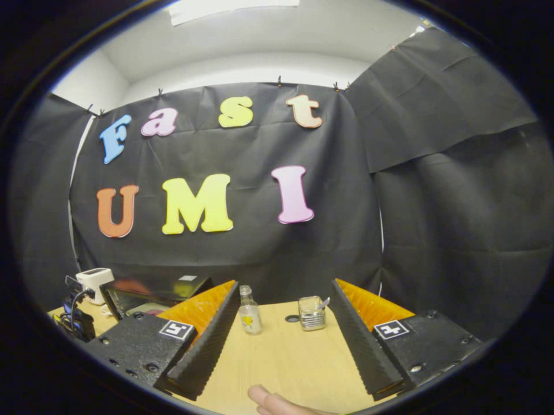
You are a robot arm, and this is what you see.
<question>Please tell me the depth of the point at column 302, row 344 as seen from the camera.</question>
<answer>The point at column 302, row 344 sits about 36.4cm away.</answer>
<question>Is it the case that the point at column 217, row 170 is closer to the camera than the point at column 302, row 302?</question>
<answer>No.</answer>
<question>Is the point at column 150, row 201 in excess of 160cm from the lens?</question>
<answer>No.</answer>
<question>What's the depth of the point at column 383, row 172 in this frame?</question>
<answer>Close to 75.9cm.</answer>
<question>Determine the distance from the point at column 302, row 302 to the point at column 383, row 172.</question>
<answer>My estimate is 72.6cm.</answer>
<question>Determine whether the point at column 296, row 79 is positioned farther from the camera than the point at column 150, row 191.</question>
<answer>Yes.</answer>
